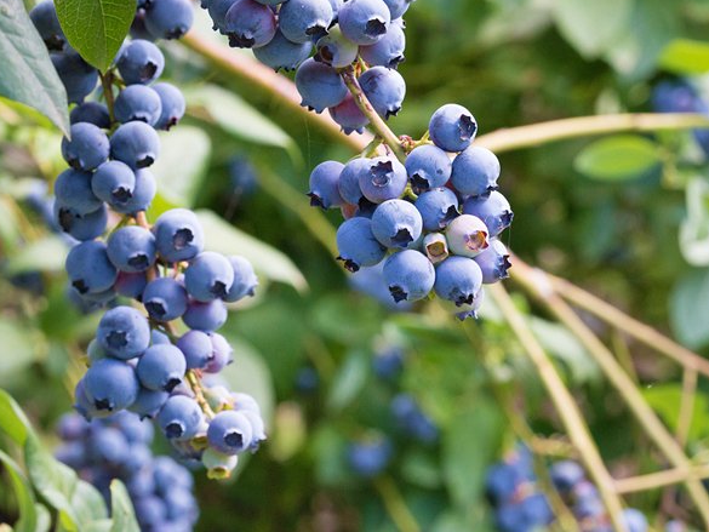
Is the ripe blue berry located at column 409, row 275 more than 8.5 in from where the picture was taken? Write 1 for yes and 0 for no.

1

What's the distance to the blueberry cluster located at column 423, row 213 from the camera position?

17.9 in.

Estimate how far the ripe blue berry located at column 409, row 275 lies from the blueberry cluster located at column 423, row 213 in the physical scene.

Close to 0.7 in.

Now find how far the point at column 124, row 133 is from the point at column 442, row 159.

4.2 in or so.

How much distance separates the camera from the point at column 217, row 439?

Somewhere near 19.7 in.

Tell me the distance from the viewpoint to the point at column 83, row 218.

Roughly 20.4 in.

Find the depth of the point at column 124, row 133.

The depth is 20.0 in.

Say the depth of the point at column 442, row 159.

Somewhere near 18.0 in.

